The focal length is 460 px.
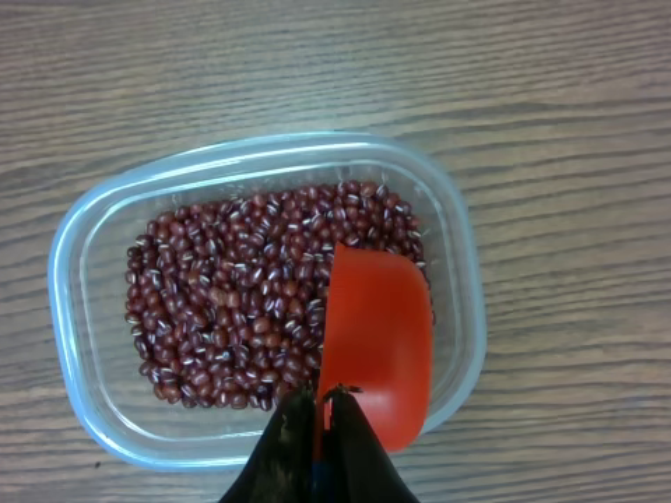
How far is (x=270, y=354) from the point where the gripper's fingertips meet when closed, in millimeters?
97

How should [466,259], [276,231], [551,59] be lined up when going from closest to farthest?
[466,259]
[276,231]
[551,59]

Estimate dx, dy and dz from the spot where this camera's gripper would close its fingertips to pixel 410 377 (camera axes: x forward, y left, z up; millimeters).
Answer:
(19, -20, 3)

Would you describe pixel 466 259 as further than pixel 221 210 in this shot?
No

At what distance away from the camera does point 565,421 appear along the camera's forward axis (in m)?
0.241

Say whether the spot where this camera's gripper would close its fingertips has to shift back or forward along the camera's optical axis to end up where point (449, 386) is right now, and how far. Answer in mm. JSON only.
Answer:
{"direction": "forward", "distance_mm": 73}

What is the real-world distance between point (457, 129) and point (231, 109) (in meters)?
0.118

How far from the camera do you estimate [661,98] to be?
0.233 m

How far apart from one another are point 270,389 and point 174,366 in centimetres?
4.2

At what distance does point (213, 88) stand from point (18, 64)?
104mm

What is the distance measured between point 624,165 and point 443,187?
5.26 inches

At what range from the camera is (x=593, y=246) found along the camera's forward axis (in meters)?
0.237

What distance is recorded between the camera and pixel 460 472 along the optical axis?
0.794 feet

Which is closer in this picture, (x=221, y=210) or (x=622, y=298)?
(x=221, y=210)

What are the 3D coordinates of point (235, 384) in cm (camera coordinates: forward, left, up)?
(19.0, 4.2, -5.6)

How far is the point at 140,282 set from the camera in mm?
196

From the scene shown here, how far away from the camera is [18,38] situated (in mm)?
233

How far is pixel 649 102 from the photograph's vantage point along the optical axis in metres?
0.233

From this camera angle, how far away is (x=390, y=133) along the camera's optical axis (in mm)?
235

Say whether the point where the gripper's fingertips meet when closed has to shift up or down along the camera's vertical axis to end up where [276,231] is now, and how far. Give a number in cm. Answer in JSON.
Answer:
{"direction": "up", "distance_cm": 4.3}

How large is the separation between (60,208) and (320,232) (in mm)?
146

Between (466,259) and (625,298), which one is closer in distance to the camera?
(466,259)

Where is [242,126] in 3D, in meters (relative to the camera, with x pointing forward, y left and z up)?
(0.235, 0.048, 0.065)

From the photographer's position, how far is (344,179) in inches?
7.75

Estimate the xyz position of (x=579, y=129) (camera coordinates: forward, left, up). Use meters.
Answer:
(0.234, -0.125, 0.063)

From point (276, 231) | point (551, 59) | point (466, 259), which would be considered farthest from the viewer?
point (551, 59)

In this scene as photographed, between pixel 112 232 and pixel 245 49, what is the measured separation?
0.389 ft
